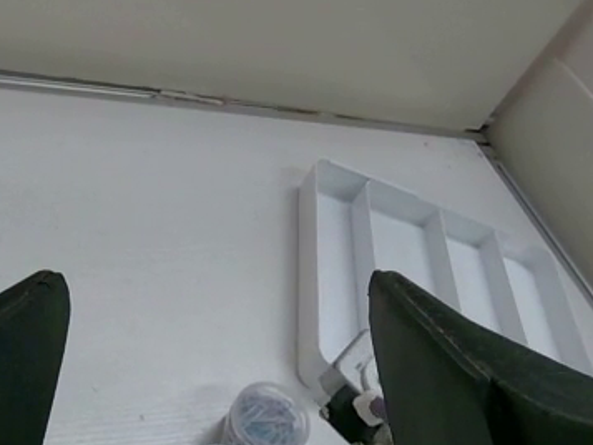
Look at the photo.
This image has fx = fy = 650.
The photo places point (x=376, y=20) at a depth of 31.2 in.
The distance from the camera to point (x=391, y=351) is 5.1 in.
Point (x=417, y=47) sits 33.8 in from the camera.
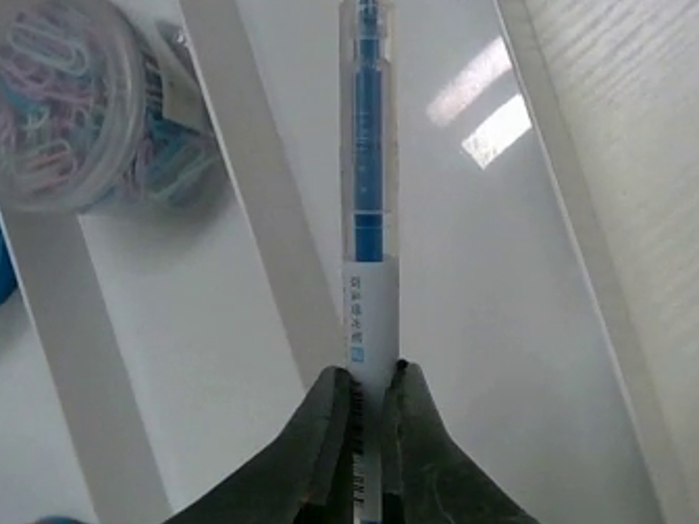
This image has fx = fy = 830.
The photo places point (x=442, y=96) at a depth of 8.8 in.
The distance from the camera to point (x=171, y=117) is 8.8 in.
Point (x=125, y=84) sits 8.3 in from the camera.
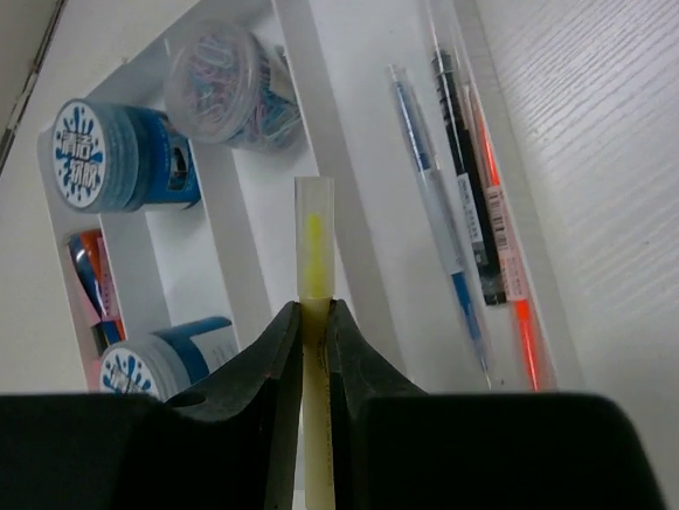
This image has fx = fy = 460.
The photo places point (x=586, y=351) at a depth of 7.4 in.
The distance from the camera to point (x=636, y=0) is 6.6 in.
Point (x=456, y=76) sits 8.0 in from the camera.
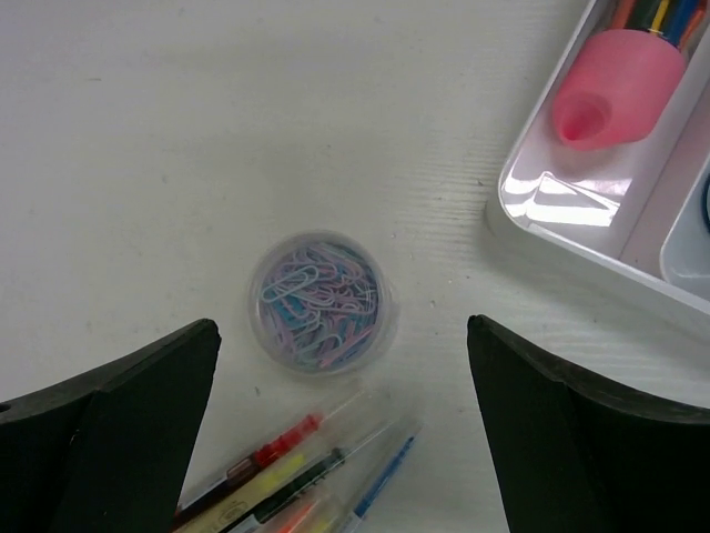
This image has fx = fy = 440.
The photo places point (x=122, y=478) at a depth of 3.5 in.
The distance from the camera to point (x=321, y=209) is 9.0 in.
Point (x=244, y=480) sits 8.5 in from the camera.
